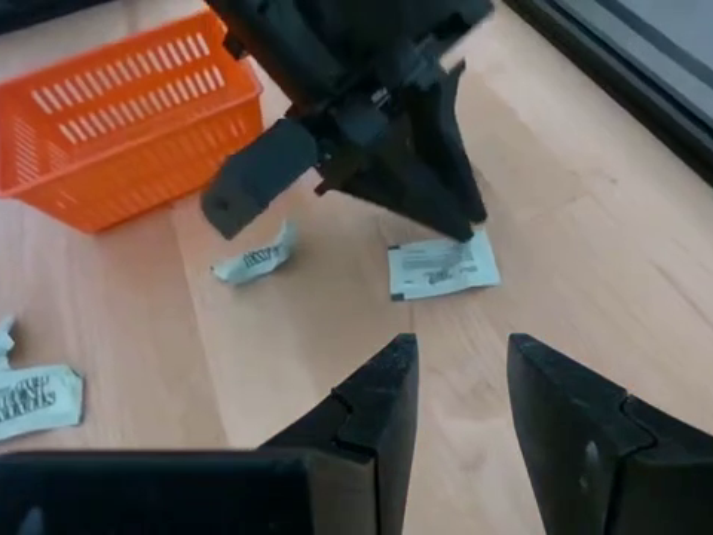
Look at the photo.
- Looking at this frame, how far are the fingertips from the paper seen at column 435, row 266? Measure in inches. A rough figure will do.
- 6in
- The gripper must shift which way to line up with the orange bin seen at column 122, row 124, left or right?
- Left
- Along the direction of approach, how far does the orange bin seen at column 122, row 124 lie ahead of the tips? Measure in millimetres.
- 265mm
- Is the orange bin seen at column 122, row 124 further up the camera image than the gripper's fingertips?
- Yes
